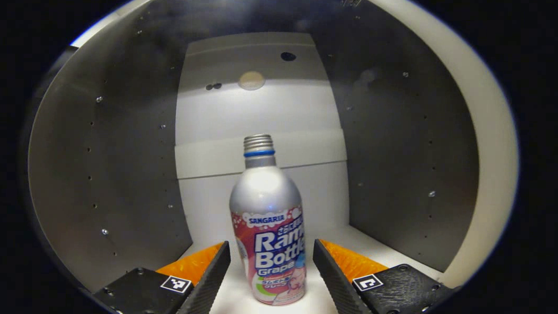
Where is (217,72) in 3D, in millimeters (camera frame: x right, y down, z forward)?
(-133, -215, 311)

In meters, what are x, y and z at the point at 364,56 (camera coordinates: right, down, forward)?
(0.131, -0.179, 0.192)

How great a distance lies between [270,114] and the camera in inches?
12.08

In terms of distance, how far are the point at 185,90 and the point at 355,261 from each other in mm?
412

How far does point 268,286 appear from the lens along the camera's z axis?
10.1cm

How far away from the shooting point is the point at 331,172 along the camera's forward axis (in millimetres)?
306

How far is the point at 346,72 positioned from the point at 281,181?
0.267m

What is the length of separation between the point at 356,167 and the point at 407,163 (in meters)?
0.122

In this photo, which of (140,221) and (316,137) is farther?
(316,137)

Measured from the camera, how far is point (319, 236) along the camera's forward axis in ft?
0.904

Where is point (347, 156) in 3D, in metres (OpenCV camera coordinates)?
(0.132, -0.003, 0.305)

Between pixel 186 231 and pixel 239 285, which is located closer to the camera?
pixel 239 285

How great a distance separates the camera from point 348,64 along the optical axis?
239 mm

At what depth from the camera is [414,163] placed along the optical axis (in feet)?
0.485

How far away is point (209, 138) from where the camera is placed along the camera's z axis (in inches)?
11.32

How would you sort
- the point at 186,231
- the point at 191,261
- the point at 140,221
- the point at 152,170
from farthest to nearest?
the point at 186,231
the point at 152,170
the point at 140,221
the point at 191,261

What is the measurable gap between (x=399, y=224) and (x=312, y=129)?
0.234 m

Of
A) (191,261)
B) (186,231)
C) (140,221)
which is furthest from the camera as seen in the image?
(186,231)

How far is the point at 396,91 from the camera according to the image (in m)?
0.156

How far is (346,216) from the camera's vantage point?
1.009 feet

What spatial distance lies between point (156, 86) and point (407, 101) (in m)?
0.364

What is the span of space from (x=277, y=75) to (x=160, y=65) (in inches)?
9.49

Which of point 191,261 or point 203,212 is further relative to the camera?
point 203,212
